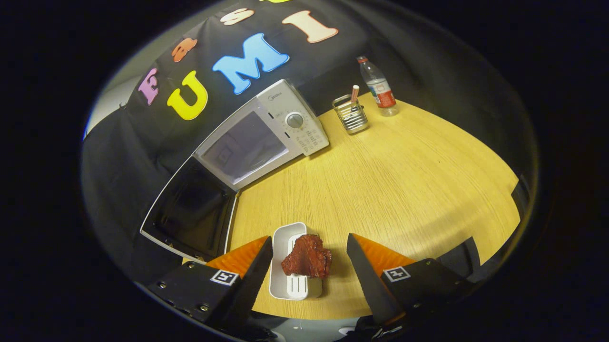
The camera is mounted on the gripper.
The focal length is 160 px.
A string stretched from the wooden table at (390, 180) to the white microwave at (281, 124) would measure twenty-nine centimetres.
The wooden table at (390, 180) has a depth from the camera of twenty-five centimetres.
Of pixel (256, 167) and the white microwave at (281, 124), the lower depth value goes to the white microwave at (281, 124).
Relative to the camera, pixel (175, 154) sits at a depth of seventy-eight centimetres.
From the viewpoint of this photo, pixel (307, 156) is forty-six centimetres away.
